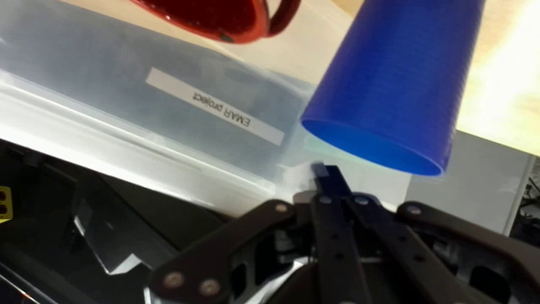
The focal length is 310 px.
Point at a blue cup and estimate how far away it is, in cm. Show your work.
Pixel: (381, 111)
Opposite edges: (332, 60), (463, 90)
Apparent size = √((463 - 332)² + (90 - 60)²) = 134 px
Real size ≈ 7.0 cm
Distance from the camera = focal length × real size / apparent size = 310 × 7.0 / 134 = 16.2 cm
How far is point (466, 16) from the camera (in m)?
0.161
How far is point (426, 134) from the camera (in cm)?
14.7
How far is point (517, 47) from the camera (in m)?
0.191
